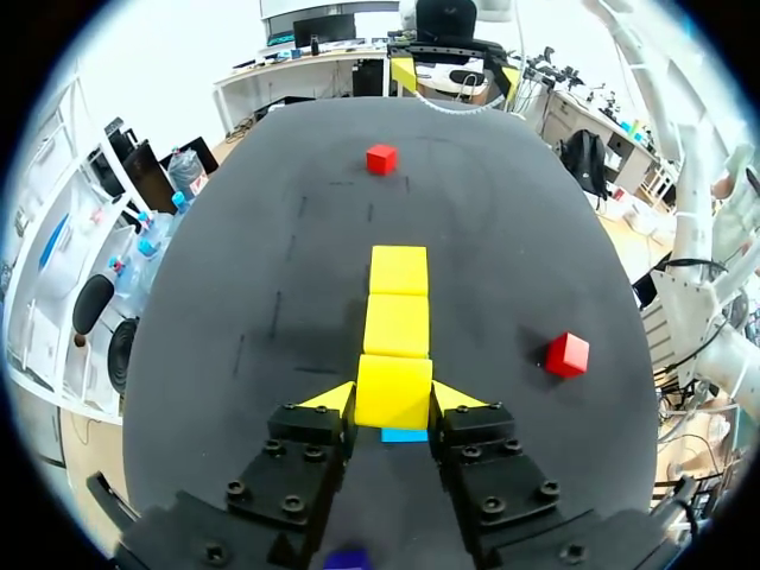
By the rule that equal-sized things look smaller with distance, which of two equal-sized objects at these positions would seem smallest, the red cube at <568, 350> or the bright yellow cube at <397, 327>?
The red cube.

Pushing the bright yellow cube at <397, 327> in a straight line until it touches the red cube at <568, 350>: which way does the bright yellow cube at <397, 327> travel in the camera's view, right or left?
Right.

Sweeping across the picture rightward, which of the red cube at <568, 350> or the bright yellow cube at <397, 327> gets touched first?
The bright yellow cube.

